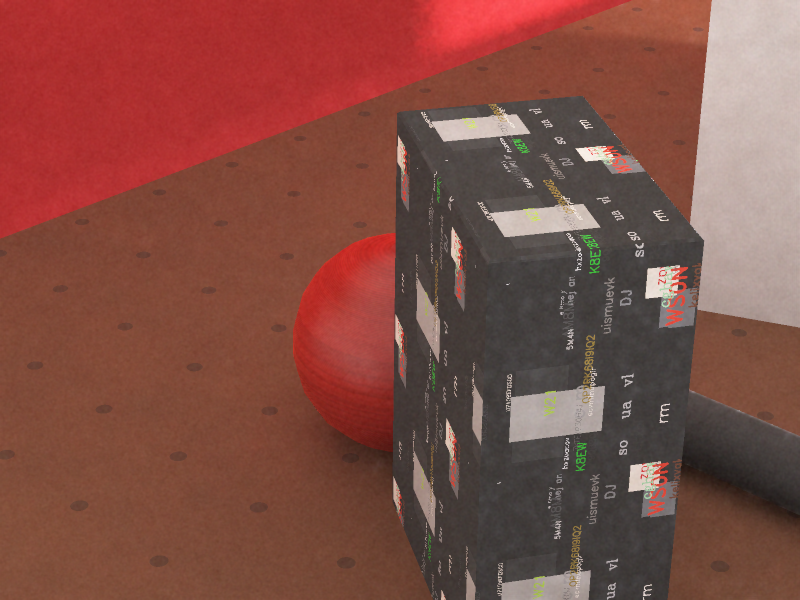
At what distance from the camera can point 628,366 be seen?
519 mm

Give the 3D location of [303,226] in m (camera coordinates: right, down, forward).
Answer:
(-0.043, -0.033, 0.833)

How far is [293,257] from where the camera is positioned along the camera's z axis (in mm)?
807

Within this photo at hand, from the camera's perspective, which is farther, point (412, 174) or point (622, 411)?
point (412, 174)

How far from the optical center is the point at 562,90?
0.972 meters

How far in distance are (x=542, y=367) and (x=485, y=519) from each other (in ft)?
0.166

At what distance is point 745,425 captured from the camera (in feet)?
2.126

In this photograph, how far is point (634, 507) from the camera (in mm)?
544

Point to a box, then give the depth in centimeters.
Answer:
(538,354), 51.0 centimeters

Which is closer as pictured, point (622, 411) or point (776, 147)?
point (622, 411)

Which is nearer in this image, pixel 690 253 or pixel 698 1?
pixel 690 253

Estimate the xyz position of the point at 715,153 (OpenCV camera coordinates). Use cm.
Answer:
(12.4, -5.8, 73.6)

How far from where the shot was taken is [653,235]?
1.659ft

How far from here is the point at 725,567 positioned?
2.031 feet

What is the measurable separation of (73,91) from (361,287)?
1.013ft

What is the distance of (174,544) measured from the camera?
62.7 cm

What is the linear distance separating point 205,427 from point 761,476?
20.2 centimetres

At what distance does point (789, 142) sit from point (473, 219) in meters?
0.251
